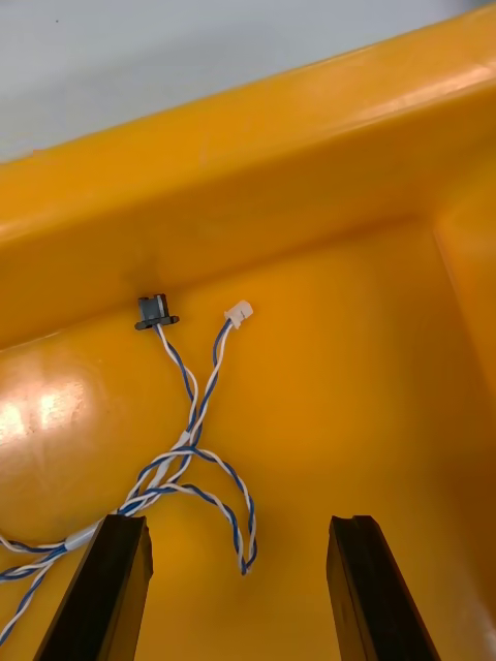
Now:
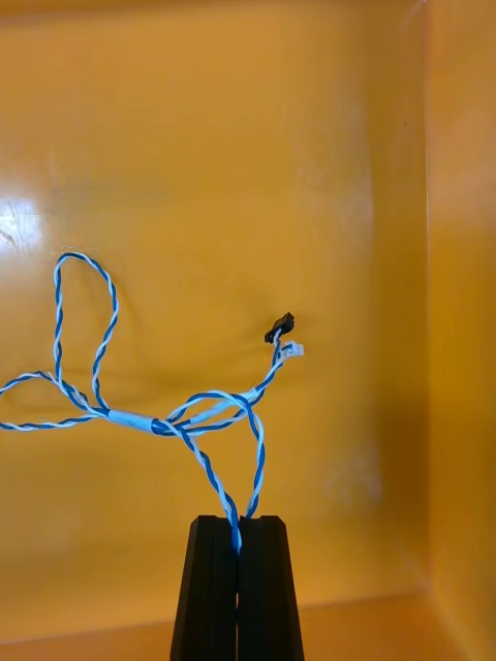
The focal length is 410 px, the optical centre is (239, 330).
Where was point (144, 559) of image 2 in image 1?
out of view
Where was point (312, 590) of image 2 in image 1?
out of view
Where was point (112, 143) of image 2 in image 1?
[118, 454]
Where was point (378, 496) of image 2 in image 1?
out of view
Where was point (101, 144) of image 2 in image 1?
[106, 457]
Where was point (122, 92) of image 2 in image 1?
[121, 396]
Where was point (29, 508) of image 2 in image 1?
out of view
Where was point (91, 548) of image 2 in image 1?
out of view
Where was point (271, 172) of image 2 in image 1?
[309, 445]
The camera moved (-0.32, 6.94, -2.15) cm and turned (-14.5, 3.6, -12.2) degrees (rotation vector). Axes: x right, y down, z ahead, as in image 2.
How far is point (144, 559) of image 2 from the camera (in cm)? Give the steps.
In image 1: out of view, so can't triangulate
Depth by eye ≈ 19.3 cm
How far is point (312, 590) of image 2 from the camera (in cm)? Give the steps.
In image 1: out of view, so can't triangulate
Depth by eye ≈ 20.0 cm
